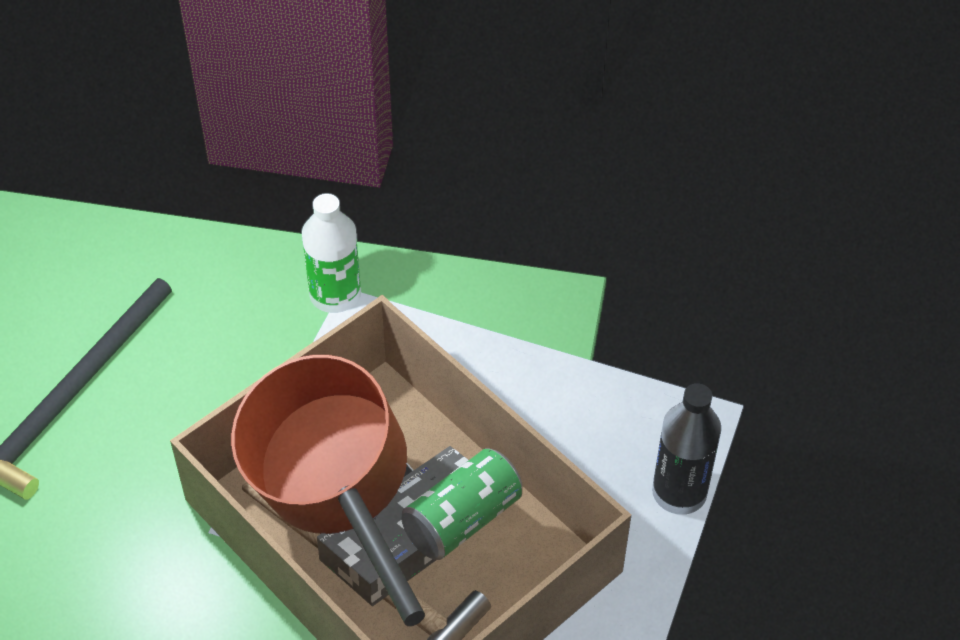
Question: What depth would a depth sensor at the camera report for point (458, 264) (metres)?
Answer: Looks like 2.05 meters.

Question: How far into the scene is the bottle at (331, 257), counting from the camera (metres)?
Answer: Roughly 1.92 meters.

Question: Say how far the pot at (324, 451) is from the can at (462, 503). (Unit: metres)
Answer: Just about 0.18 meters.

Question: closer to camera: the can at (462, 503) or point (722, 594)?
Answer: the can at (462, 503)

